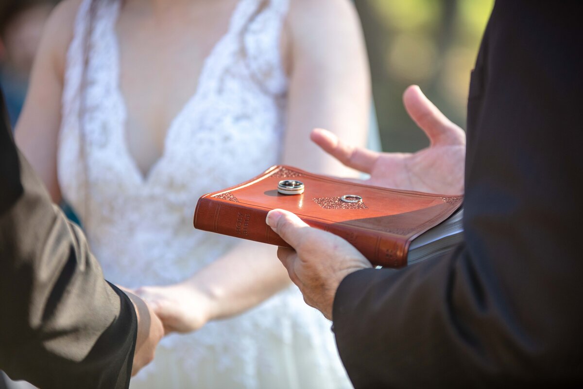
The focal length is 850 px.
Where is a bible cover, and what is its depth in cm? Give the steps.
Pixel: (327, 212)
Edges: (196, 205), (448, 217)
Apparent size = sqrt((448 - 196)^2 + (217 - 205)^2) = 252 px
Actual size: about 21.0 cm
Distance = focal length * actual size / apparent size = 850 * 21.0 / 252 = 70.8 cm
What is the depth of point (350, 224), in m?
0.67
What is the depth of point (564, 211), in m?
0.55
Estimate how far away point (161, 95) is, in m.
1.03
